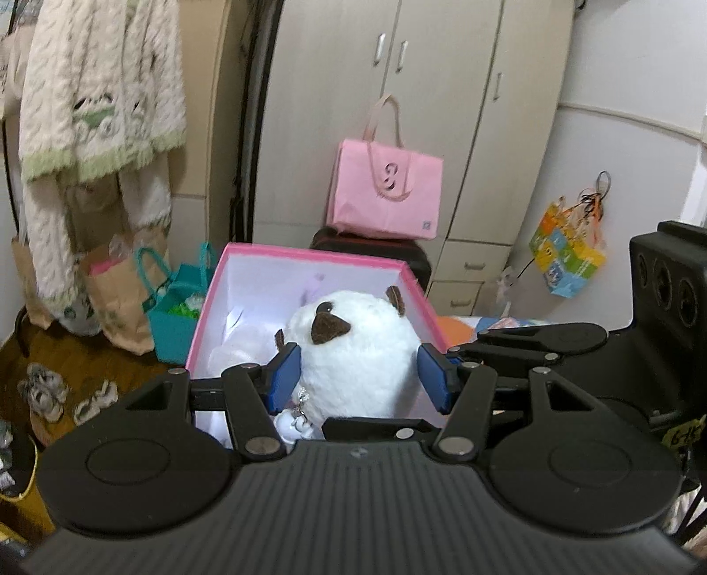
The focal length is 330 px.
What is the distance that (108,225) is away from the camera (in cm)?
94.1

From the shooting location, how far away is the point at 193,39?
0.732m

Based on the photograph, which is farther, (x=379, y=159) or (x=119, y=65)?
(x=379, y=159)

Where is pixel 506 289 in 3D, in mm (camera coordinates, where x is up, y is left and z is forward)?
(-68, -607, 1245)

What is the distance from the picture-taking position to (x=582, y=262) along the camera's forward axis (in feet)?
2.639

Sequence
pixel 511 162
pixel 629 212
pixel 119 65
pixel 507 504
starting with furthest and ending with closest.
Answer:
pixel 511 162, pixel 629 212, pixel 119 65, pixel 507 504

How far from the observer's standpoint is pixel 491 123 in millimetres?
970

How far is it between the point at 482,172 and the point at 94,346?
1590 mm

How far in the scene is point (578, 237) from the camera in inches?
31.96

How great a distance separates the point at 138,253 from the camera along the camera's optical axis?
791mm

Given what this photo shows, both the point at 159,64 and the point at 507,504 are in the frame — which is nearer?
the point at 507,504

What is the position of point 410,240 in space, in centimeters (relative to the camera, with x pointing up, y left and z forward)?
(10.3, -16.9, 103.5)

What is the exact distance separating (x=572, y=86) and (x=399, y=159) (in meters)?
0.802

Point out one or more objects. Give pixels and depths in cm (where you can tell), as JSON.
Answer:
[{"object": "pink bag", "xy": [385, 194], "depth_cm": 90.8}, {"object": "brown paper bag", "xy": [119, 300], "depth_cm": 75.6}, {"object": "round white plush toy", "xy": [358, 354], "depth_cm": 13.6}, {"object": "small white charm", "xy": [296, 425]}, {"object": "teal bag", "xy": [177, 309]}, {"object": "pink box", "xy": [309, 256], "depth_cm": 35.3}]

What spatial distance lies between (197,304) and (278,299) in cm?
67.3

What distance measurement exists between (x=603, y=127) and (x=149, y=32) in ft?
4.566

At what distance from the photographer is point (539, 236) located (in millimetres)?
1001

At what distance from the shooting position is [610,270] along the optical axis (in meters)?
0.768
